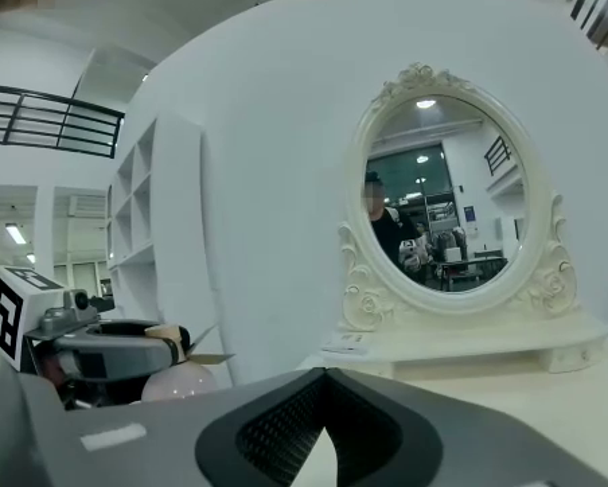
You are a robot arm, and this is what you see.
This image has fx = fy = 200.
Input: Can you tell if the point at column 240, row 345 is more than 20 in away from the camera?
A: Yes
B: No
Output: A: Yes
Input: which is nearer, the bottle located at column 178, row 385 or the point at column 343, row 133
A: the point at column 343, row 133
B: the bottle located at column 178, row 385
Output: B: the bottle located at column 178, row 385
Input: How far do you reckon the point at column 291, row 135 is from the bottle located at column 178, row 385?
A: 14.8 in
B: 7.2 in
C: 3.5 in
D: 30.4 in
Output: D: 30.4 in
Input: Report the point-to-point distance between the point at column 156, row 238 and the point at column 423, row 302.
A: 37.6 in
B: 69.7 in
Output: A: 37.6 in
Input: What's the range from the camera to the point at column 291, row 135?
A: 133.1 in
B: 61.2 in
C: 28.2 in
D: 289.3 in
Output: C: 28.2 in
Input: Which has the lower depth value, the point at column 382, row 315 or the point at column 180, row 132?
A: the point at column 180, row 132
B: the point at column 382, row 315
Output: B: the point at column 382, row 315
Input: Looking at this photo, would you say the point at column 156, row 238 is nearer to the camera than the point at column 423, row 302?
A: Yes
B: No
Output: B: No
